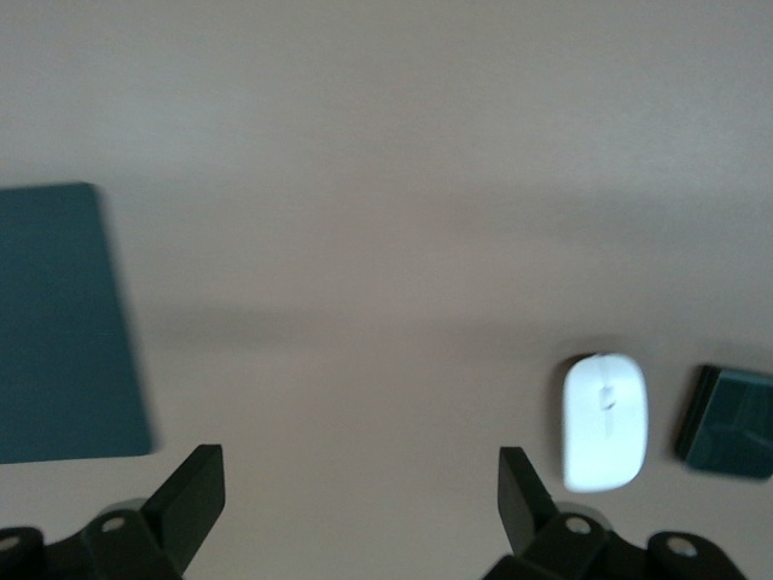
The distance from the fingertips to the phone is 13 in.
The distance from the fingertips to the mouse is 9 in.
